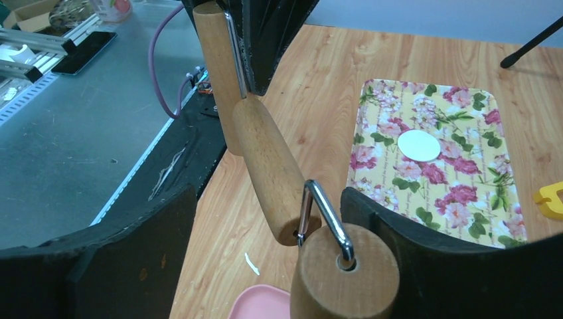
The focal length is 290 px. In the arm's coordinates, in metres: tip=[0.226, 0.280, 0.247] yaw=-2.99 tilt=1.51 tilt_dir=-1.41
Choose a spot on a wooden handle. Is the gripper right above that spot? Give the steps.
Wooden handle: pixel (274, 172)
Spot straight below the gripper: (267, 192)
Error right in the picture ≈ 0.006 m
Error up in the picture ≈ -0.008 m (measured parallel to the ground, though from here the point appears above the landing spot)
Picture right, in the arm's axes = (cos(yaw), sin(yaw)) = (cos(-2.99), sin(-2.99)) = (-0.989, -0.151)
Picture up, in the arm's axes = (-sin(yaw), cos(yaw)) = (0.151, -0.989)
Move = error right · picture right + error up · picture up = 0.006 · (-0.989, -0.151) + (-0.008) · (0.151, -0.989) = (-0.007, 0.007) m
Goal = tip + move = (0.226, 0.280) + (-0.007, 0.007) = (0.219, 0.287) m
Distance to move = √((-0.007)² + 0.007²) = 0.010 m
Lined up (within 0.02 m)? 0.010 < 0.02, so yes
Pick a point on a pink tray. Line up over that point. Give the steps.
Pink tray: pixel (263, 302)
Spot straight below the gripper: (267, 192)
Error right in the picture ≈ -0.024 m
Error up in the picture ≈ -0.012 m
Picture right, in the arm's axes = (cos(yaw), sin(yaw)) = (cos(-2.99), sin(-2.99)) = (-0.989, -0.151)
Picture up, in the arm's axes = (-sin(yaw), cos(yaw)) = (0.151, -0.989)
Move = error right · picture right + error up · picture up = -0.024 · (-0.989, -0.151) + (-0.012) · (0.151, -0.989) = (0.022, 0.015) m
Goal = tip + move = (0.226, 0.280) + (0.022, 0.015) = (0.248, 0.295) m
Distance to move = √(0.022² + 0.015²) = 0.027 m
Lined up before moving (within 0.02 m)? 0.027 ≥ 0.02, so no
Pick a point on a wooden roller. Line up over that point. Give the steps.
Wooden roller: pixel (255, 139)
Spot straight below the gripper: (267, 192)
Error right in the picture ≈ -0.004 m
Error up in the picture ≈ 0.014 m
Picture right, in the arm's axes = (cos(yaw), sin(yaw)) = (cos(-2.99), sin(-2.99)) = (-0.989, -0.151)
Picture up, in the arm's axes = (-sin(yaw), cos(yaw)) = (0.151, -0.989)
Move = error right · picture right + error up · picture up = -0.004 · (-0.989, -0.151) + 0.014 · (0.151, -0.989) = (0.006, -0.013) m
Goal = tip + move = (0.226, 0.280) + (0.006, -0.013) = (0.232, 0.267) m
Distance to move = √(0.006² + (-0.013)²) = 0.014 m
Lined up before moving (within 0.02 m)? 0.014 < 0.02, so yes
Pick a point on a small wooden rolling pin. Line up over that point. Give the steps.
Small wooden rolling pin: pixel (334, 292)
Spot straight below the gripper: (267, 192)
Error right in the picture ≈ 0.022 m
Error up in the picture ≈ -0.060 m
Picture right, in the arm's axes = (cos(yaw), sin(yaw)) = (cos(-2.99), sin(-2.99)) = (-0.989, -0.151)
Picture up, in the arm's axes = (-sin(yaw), cos(yaw)) = (0.151, -0.989)
Move = error right · picture right + error up · picture up = 0.022 · (-0.989, -0.151) + (-0.060) · (0.151, -0.989) = (-0.031, 0.056) m
Goal = tip + move = (0.226, 0.280) + (-0.031, 0.056) = (0.195, 0.336) m
Distance to move = √((-0.031)² + 0.056²) = 0.064 m
Lined up before moving (within 0.02 m)? 0.064 ≥ 0.02, so no
